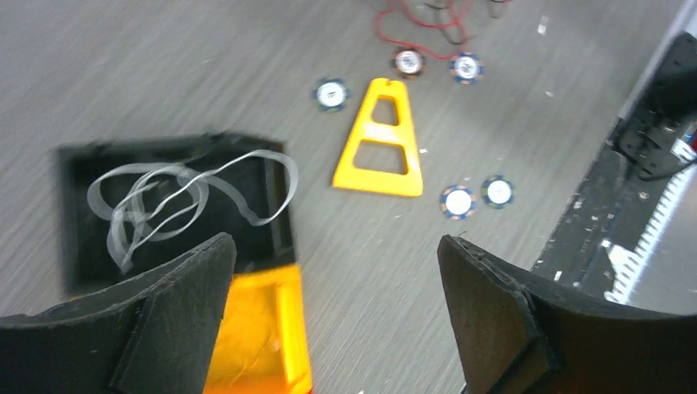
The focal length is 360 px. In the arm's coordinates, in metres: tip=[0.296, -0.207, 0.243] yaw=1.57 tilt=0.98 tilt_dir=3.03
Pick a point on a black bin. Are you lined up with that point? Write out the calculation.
Black bin: pixel (82, 246)
Where the gripper would land if lowered vertically: (310, 236)
Gap right in the image ≈ -0.185 m
Gap up in the image ≈ -0.007 m
Image right, in the arm's axes = (cos(yaw), sin(yaw)) = (cos(1.57), sin(1.57)) = (0.001, 1.000)
Image up, in the arm's axes = (-sin(yaw), cos(yaw)) = (-1.000, 0.001)
Move = gap right × image right + gap up × image up = -0.185 × (0.001, 1.000) + (-0.007) × (-1.000, 0.001) = (0.007, -0.185) m
New position = tip + move = (0.296, -0.207) + (0.007, -0.185) = (0.303, -0.392) m
Distance to move = √(0.007² + (-0.185)²) = 0.185 m
Lined up (within 0.02 m)? 0.185 ≥ 0.02, so no
